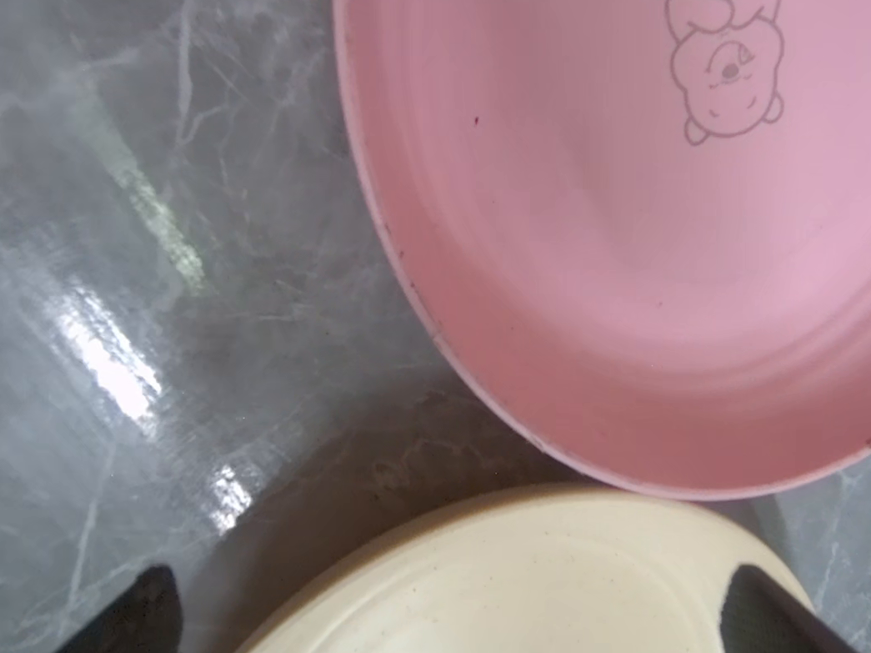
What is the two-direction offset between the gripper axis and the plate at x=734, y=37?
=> Centering the claw on the plate at x=734, y=37 means moving it 2.9 inches right and 3.0 inches up.
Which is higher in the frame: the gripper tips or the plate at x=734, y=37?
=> In the frame, the plate at x=734, y=37 appears higher than the gripper tips.
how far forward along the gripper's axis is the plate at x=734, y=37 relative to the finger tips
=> In the pointing direction, the distance still to close between the jaws and the plate at x=734, y=37 is 3.6 inches.
